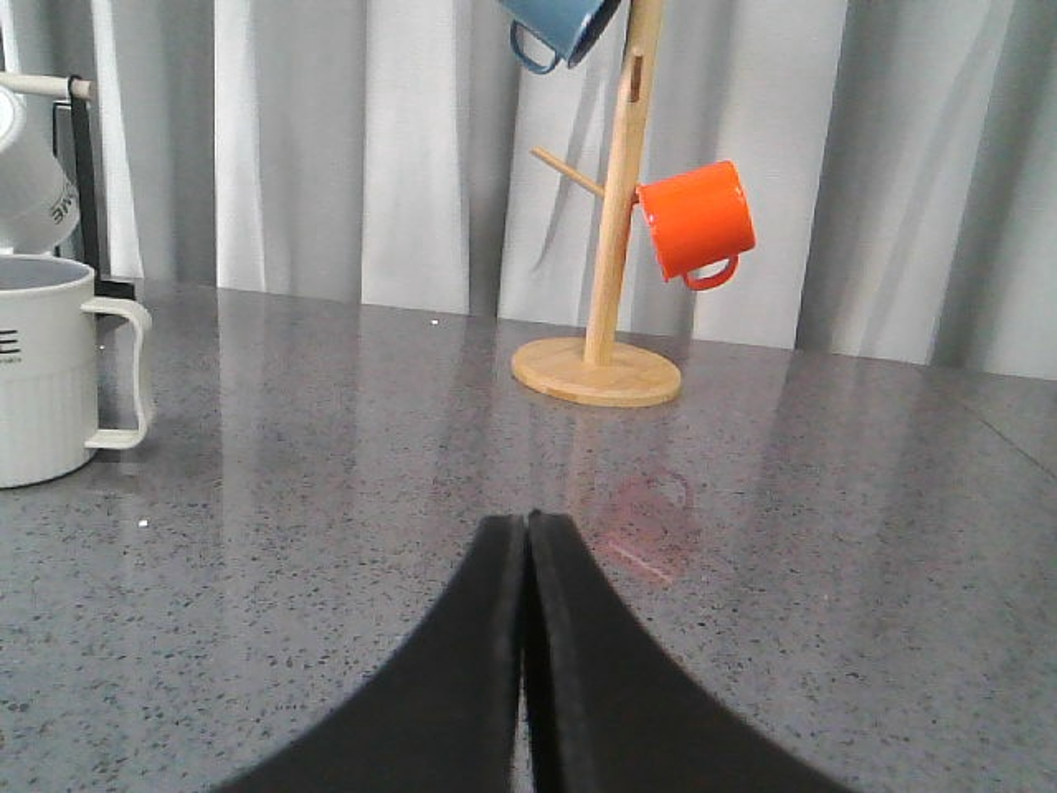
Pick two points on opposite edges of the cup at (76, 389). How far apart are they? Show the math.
True size ≈ 10.3 cm
Edge pixels: (76, 263), (76, 466)
Size in the image = 466 - 263 = 203 px
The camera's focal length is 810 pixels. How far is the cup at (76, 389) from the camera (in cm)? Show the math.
Depth = focal length * true size / size in the image = 810 * 10.3 / 203 = 41.1 cm
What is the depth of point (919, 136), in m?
0.687
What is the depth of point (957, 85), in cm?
67.0
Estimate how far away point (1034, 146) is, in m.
0.707
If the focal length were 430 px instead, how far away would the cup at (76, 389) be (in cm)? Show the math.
Depth = focal length * true size / size in the image = 430 * 10.3 / 203 = 21.8 cm
